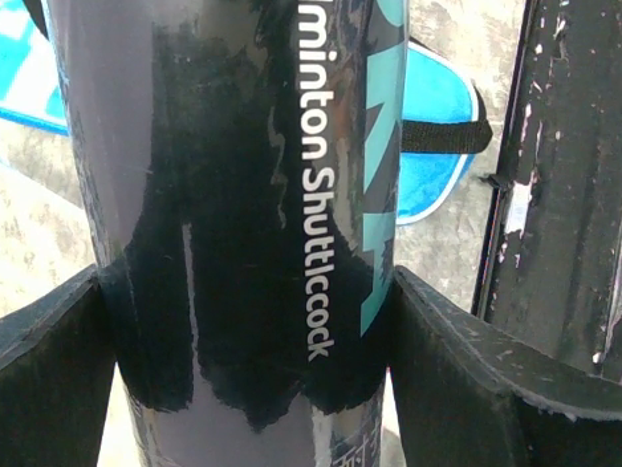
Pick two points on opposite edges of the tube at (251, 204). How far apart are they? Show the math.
Physical span ≈ 5.8 cm
Endpoints: (85, 204), (394, 204)
Span in the image = 394 - 85 = 309 px
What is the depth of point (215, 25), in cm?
8.2
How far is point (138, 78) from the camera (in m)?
0.088
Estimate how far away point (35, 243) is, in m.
0.353
